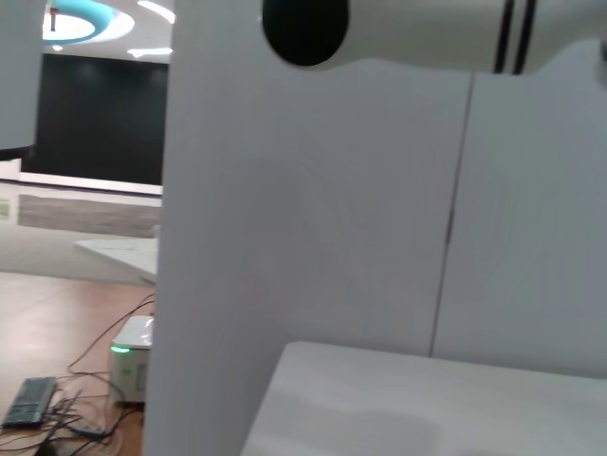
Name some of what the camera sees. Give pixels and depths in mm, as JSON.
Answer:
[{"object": "wooden floor", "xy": [57, 313], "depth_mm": 2808}, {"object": "white panel wall", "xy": [313, 237], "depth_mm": 768}]

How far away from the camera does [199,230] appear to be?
77.9cm

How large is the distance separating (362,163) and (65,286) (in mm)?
2914

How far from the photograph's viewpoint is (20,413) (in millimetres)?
1807

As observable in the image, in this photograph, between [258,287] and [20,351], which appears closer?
[258,287]

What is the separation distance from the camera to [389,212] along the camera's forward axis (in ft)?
2.478

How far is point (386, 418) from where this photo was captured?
0.537 metres

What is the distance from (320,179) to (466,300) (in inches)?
9.86

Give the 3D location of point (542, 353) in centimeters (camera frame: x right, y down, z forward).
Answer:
(30.4, 16.2, 75.5)

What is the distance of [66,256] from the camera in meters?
3.807

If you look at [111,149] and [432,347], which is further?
[111,149]

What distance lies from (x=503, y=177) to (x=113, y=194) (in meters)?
4.379

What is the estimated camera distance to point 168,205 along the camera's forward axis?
2.554 ft

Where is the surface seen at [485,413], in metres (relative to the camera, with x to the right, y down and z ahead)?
(0.174, 0.183, 0.576)

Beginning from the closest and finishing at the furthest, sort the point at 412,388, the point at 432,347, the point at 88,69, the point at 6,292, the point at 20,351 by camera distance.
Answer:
the point at 412,388 → the point at 432,347 → the point at 20,351 → the point at 6,292 → the point at 88,69

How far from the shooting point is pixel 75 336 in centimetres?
256.5

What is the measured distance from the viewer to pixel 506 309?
0.756m

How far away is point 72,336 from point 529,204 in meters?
2.311
